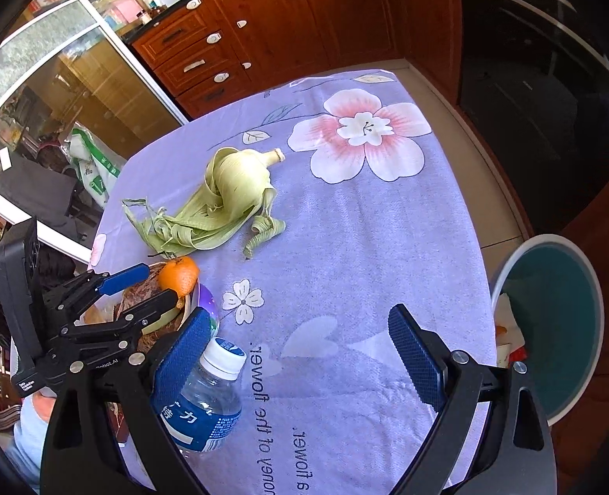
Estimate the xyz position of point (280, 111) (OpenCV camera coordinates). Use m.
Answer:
(-0.033, -0.192, 0.298)

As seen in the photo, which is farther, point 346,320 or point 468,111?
point 468,111

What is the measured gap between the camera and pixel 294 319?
7.35 inches

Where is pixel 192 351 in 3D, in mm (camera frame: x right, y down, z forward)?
(-49, 45, 90)

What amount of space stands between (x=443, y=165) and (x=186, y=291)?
27.1 centimetres

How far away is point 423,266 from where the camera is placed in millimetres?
172

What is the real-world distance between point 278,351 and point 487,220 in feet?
2.471

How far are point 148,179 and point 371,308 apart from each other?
1.322 ft

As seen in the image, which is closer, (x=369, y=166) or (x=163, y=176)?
(x=369, y=166)

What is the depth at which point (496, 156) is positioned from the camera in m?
0.552

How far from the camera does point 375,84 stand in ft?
0.886

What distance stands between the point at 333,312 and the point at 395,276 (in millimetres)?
56

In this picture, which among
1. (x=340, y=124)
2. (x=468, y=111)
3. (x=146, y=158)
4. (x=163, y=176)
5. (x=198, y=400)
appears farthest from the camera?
(x=468, y=111)

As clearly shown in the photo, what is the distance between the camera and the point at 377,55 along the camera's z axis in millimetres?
897

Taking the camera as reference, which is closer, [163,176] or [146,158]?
[163,176]

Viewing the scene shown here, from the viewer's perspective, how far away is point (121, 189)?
37.5 cm

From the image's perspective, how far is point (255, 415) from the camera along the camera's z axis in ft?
0.532

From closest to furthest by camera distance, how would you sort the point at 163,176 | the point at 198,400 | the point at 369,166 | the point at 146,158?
1. the point at 198,400
2. the point at 369,166
3. the point at 163,176
4. the point at 146,158

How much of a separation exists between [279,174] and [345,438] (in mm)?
257

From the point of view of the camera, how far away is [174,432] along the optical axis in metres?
0.113

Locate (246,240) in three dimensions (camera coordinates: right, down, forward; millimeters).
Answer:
(-56, -7, 228)

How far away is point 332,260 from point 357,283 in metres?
0.029

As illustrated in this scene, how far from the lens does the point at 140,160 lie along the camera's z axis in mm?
393
